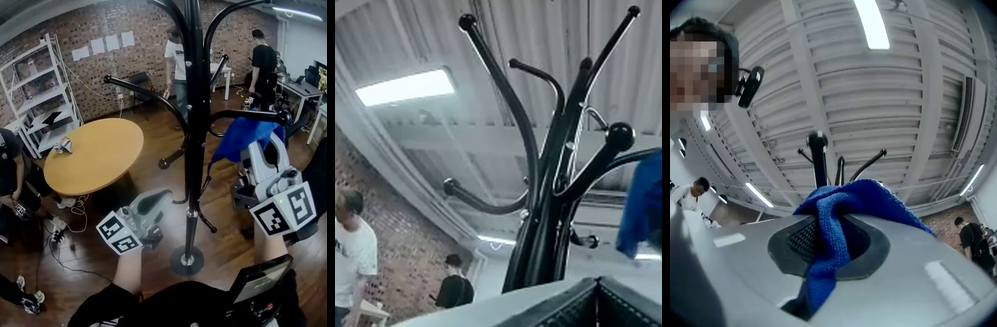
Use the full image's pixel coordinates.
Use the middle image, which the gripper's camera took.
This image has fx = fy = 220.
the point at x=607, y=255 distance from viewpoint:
3.97 meters.
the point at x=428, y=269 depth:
4.32 meters.
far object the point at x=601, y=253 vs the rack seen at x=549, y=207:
The point at x=601, y=253.
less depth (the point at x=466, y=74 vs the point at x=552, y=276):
The point at x=552, y=276.
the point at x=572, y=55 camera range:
1.64 meters.
